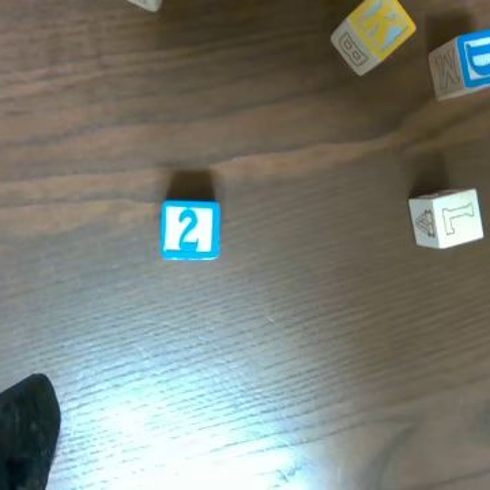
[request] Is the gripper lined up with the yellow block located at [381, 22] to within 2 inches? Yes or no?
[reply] No
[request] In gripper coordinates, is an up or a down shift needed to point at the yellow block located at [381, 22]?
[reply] Up
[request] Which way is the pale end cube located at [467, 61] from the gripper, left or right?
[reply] Right
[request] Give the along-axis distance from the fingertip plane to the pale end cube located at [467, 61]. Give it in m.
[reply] 0.201 metres
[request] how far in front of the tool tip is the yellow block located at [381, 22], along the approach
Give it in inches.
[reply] 7.7 inches
